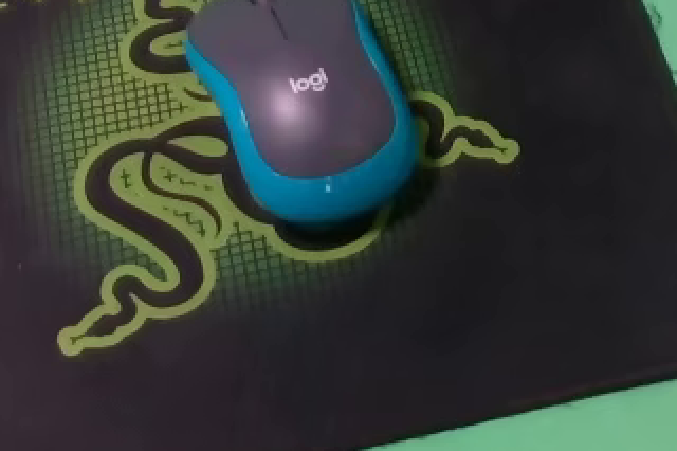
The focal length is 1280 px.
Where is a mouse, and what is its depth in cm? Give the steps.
Pixel: (297, 73)
Opposite edges: (230, 134), (386, 59)
Size in the image = √((386 − 230)² + (134 − 59)²) = 173 px
Actual size ≈ 5.1 cm
Depth = focal length × actual size / size in the image = 1280 × 5.1 / 173 = 37.7 cm
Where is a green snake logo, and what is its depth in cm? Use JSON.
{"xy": [159, 185], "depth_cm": 39.2}
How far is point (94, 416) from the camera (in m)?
0.35
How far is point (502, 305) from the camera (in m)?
0.36
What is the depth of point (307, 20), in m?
0.38
